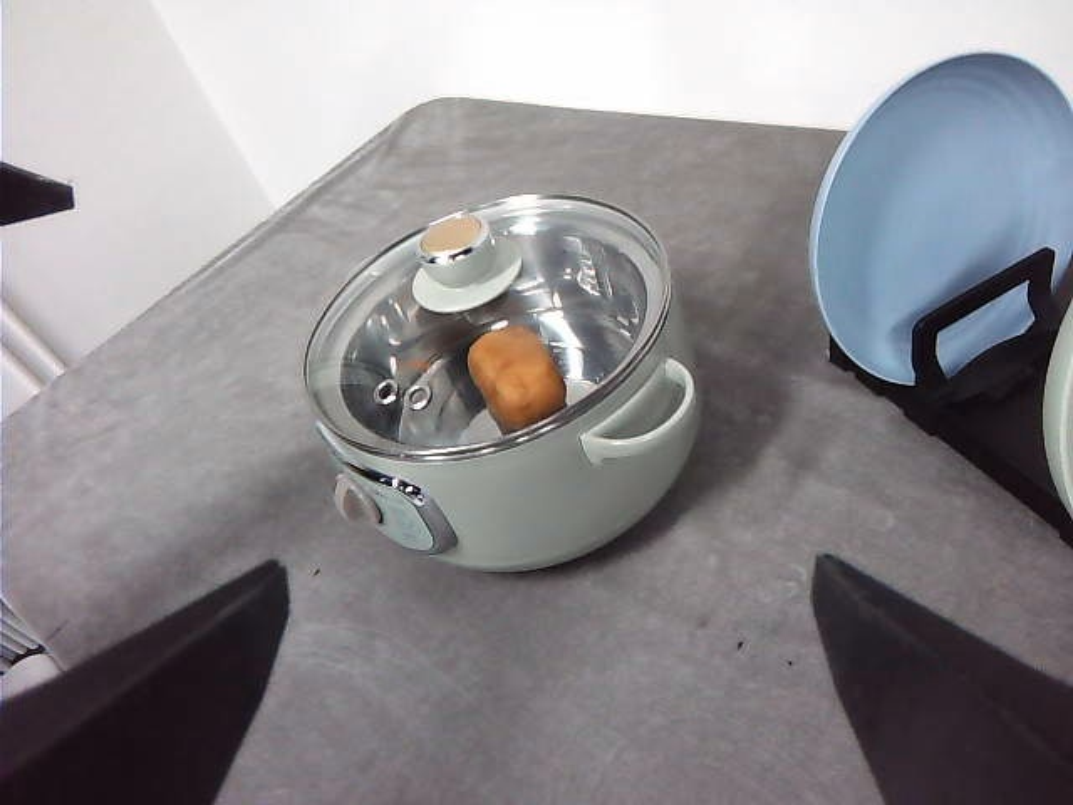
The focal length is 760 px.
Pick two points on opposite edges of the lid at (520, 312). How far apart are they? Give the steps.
True size: about 23.6 cm
Edge pixels: (316, 408), (659, 248)
Apparent size = sqrt((659 - 316)^2 + (408 - 248)^2) = 378 px
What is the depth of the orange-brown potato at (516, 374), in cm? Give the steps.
True size: about 5.2 cm
Edge pixels: (482, 393), (550, 357)
Apparent size = sqrt((550 - 482)^2 + (393 - 357)^2) = 77 px
Depth = focal length * true size / apparent size = 760 * 5.2 / 77 = 51.3 cm
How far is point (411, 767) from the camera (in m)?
0.432
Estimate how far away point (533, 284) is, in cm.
55.2
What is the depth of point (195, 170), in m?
1.438
